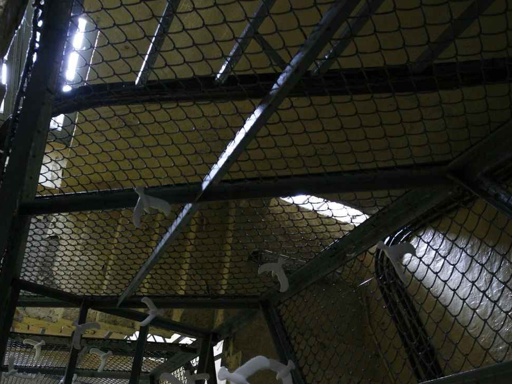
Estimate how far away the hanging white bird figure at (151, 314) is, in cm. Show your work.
Opposite edges: (144, 296), (144, 327)
Physical size ≈ 17.5 cm
Size in the image = 327 - 296 = 31 px
Focal length ≈ 600 px
Distance = focal length * physical size / size in the image = 600 * 17.5 / 31 = 338.7 cm
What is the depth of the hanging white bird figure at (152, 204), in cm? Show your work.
Opposite edges: (138, 186), (138, 228)
Physical size ≈ 17.1 cm
Size in the image = 228 - 186 = 42 px
Distance = focal length * physical size / size in the image = 600 * 17.1 / 42 = 244.3 cm
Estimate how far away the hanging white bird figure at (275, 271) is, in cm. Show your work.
Opposite edges: (280, 255), (280, 292)
Physical size ≈ 18.4 cm
Size in the image = 292 - 255 = 37 px
Distance = focal length * physical size / size in the image = 600 * 18.4 / 37 = 298.4 cm
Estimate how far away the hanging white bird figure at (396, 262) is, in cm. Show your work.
Opposite edges: (377, 242), (404, 279)
Physical size ≈ 20.0 cm
Size in the image = sqrt((404 - 377)^2 + (279 - 242)^2) = 46 px
Distance = focal length * physical size / size in the image = 600 * 20.0 / 46 = 260.9 cm
